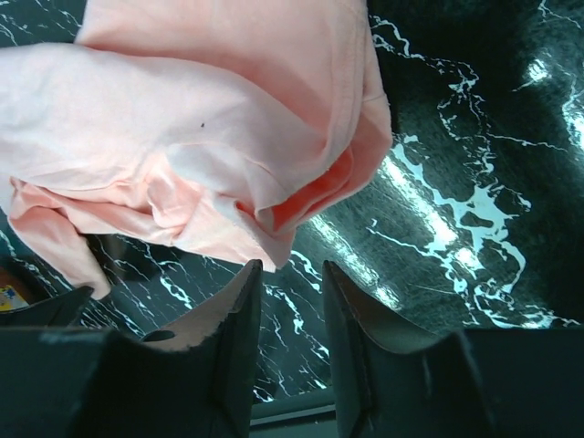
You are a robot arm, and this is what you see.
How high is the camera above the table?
8.1 inches

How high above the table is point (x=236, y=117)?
1.7 inches

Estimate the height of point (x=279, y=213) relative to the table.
2.0 inches

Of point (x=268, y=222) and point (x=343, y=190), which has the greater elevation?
point (x=268, y=222)

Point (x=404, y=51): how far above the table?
0.0 inches

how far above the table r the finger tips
4.2 inches

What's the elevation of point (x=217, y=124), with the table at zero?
1.7 inches

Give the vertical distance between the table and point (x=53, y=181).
1.2 inches

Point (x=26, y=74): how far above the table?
0.9 inches

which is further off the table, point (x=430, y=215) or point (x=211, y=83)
point (x=211, y=83)

